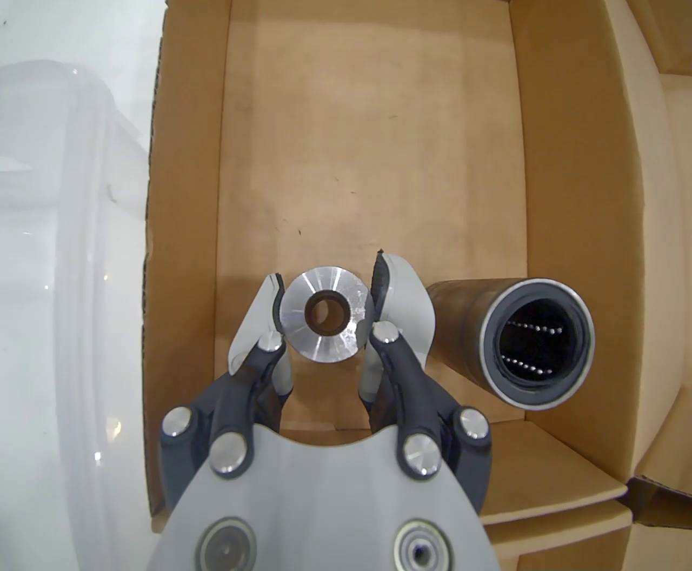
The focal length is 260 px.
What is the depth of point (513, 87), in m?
0.173
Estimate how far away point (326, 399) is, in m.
0.160
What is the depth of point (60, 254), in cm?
15.5
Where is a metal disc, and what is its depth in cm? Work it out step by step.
Pixel: (332, 284)
Endpoints: (326, 266), (326, 362)
Apparent size = 362 - 266 = 96 px
Real size ≈ 4.0 cm
Distance from the camera = focal length × real size / apparent size = 260 × 4.0 / 96 = 10.8 cm
